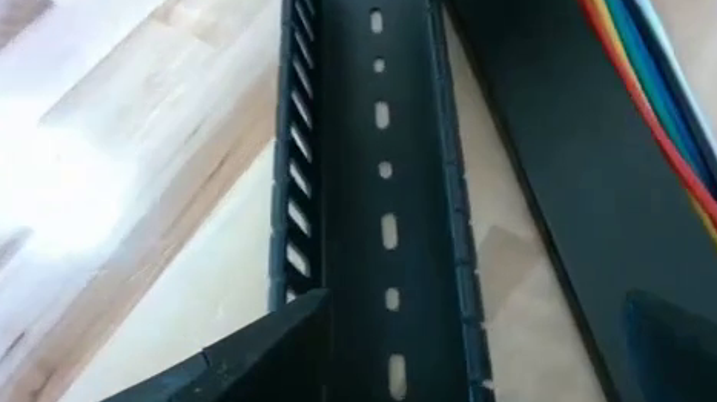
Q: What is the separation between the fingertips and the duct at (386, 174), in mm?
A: That's about 89 millimetres.
